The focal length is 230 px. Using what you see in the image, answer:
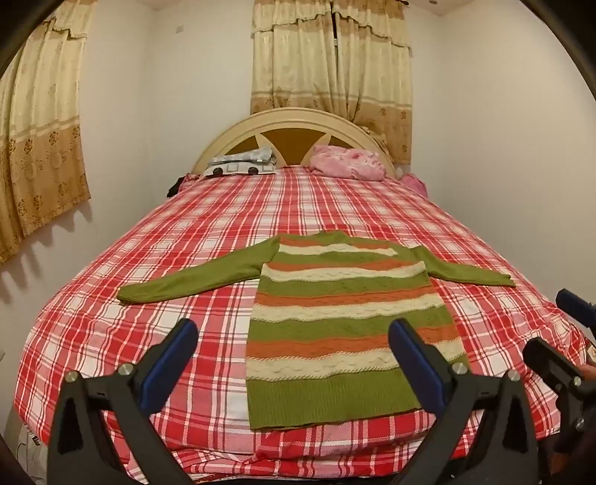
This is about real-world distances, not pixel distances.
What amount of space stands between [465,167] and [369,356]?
83.11 inches

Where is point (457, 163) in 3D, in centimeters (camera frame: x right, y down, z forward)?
(158.8, -86.8, 161.9)

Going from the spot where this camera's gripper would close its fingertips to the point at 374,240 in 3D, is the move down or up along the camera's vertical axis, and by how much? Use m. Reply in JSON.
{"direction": "up", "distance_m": 0.079}

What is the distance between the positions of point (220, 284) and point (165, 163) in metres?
2.12

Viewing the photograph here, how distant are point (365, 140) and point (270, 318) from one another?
6.408 feet

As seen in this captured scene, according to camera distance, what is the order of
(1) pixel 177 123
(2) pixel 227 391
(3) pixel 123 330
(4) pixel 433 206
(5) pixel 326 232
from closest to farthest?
(2) pixel 227 391, (3) pixel 123 330, (5) pixel 326 232, (4) pixel 433 206, (1) pixel 177 123

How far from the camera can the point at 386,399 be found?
0.865 ft

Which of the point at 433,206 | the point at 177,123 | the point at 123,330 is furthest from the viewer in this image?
the point at 177,123

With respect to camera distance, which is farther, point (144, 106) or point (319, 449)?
point (144, 106)

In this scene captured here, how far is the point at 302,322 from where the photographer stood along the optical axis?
1.312 ft

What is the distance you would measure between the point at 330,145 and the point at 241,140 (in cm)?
80.4

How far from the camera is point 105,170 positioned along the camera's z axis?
128.8 cm

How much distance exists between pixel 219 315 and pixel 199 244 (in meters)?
0.34

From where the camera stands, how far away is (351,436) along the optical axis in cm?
23.1

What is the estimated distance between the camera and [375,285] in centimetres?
47.6

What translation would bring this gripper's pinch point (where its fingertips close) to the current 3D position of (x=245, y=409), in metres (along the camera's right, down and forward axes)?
(-0.066, 0.185, 0.134)

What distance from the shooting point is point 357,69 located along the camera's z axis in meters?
1.50

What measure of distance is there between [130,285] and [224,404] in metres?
0.40

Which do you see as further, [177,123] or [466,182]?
[177,123]

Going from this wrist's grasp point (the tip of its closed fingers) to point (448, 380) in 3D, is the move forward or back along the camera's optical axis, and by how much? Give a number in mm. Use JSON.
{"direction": "back", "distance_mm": 79}

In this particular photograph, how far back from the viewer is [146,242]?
69.4cm

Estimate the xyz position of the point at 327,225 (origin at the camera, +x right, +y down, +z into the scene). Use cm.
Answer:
(12.5, -10.2, 77.9)

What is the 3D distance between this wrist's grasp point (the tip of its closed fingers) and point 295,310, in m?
0.30

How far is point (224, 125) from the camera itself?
1.82 meters

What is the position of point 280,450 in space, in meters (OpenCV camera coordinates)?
(-0.015, 0.259, 0.218)

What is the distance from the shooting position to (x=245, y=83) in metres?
1.63
